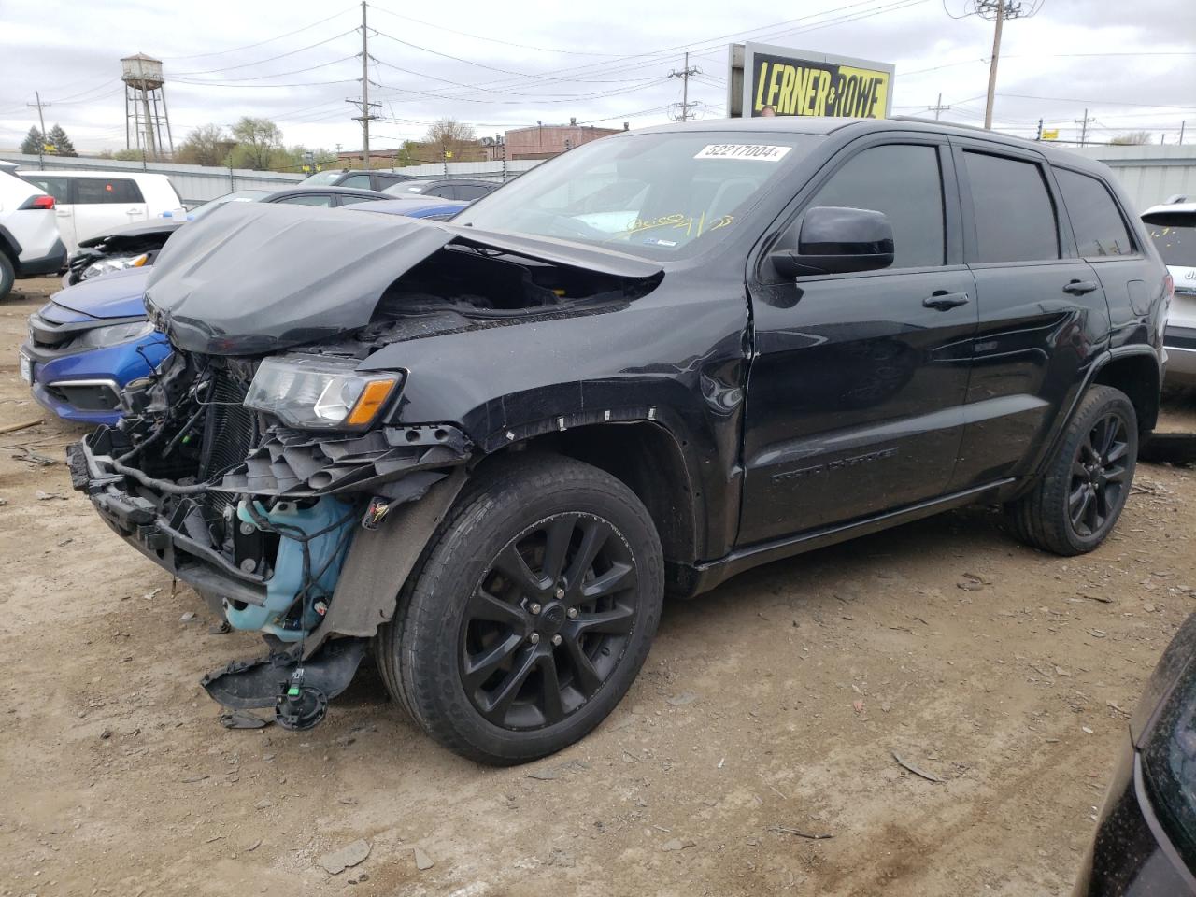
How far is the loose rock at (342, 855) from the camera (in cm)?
232.8
